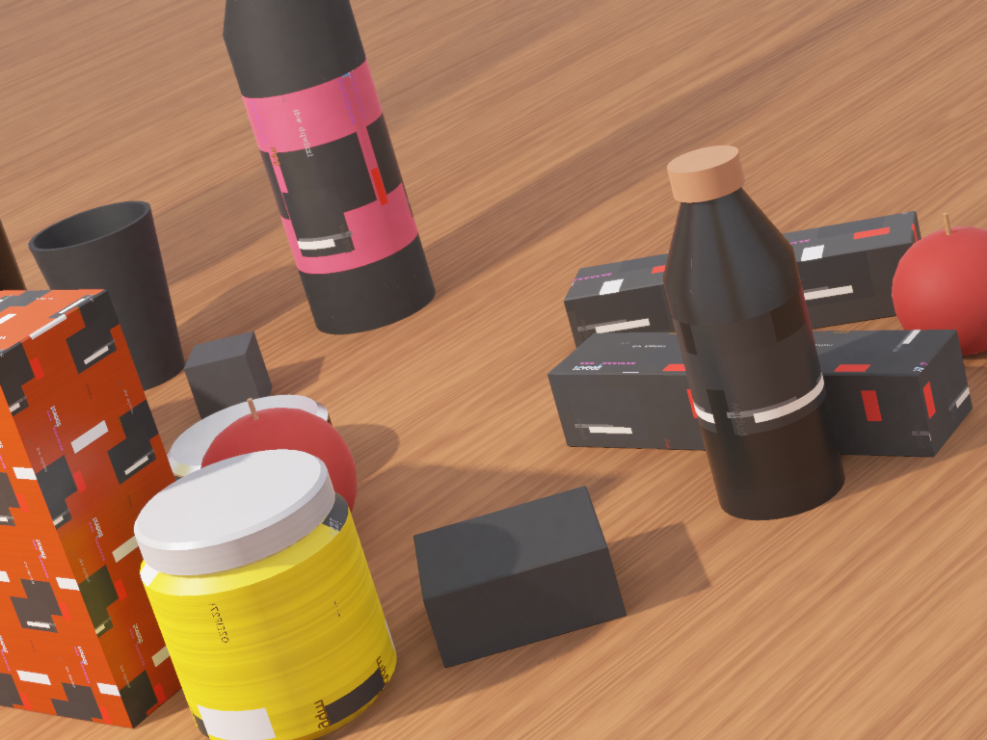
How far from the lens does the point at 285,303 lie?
1.331 metres

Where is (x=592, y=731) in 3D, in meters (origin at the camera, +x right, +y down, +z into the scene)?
(0.036, 0.134, 0.772)

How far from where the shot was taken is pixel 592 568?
835 mm

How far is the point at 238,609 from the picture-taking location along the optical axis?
0.792 metres

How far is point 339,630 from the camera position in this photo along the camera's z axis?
2.659ft

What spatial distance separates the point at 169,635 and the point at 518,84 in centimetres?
94.9

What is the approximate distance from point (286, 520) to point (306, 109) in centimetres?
45.1

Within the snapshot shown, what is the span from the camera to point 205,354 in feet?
3.840

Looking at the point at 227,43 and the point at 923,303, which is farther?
the point at 227,43

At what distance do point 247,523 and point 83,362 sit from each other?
0.354ft

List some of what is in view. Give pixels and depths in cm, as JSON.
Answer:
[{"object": "jar", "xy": [264, 597], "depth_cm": 79.1}, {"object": "cup", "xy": [119, 273], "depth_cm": 121.7}]

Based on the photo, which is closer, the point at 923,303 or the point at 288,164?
the point at 923,303

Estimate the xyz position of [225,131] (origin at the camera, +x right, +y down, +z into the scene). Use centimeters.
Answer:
(-23.3, -20.7, 181.5)

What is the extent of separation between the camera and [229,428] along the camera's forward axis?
3.174ft

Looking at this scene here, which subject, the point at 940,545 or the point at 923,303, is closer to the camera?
the point at 940,545

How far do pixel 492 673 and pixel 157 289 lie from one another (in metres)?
0.485

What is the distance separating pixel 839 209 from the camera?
47.96 inches

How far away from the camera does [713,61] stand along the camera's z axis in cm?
159.6
